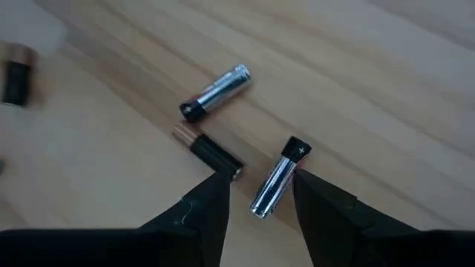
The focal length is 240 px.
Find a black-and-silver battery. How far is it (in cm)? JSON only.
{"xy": [297, 148], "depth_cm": 13.6}
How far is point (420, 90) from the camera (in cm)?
13.5
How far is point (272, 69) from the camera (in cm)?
15.4
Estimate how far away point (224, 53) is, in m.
0.16
